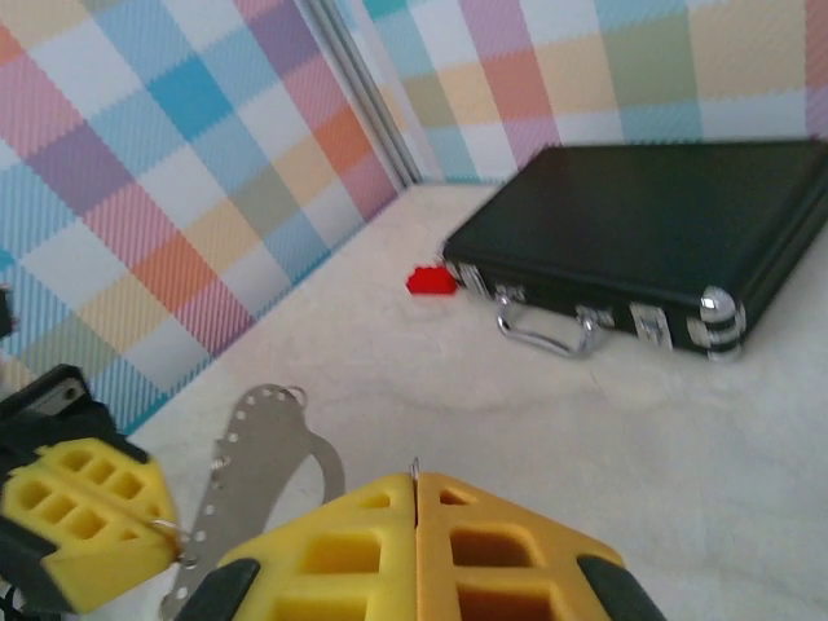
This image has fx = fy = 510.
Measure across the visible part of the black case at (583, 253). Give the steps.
Real size ≈ 30.8 cm
Edges: (443, 257), (806, 247)
Size in the image = √((806 − 443)² + (257 − 247)²) = 363 px
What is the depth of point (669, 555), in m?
0.292
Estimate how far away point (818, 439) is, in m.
0.301
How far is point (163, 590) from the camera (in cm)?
45.1
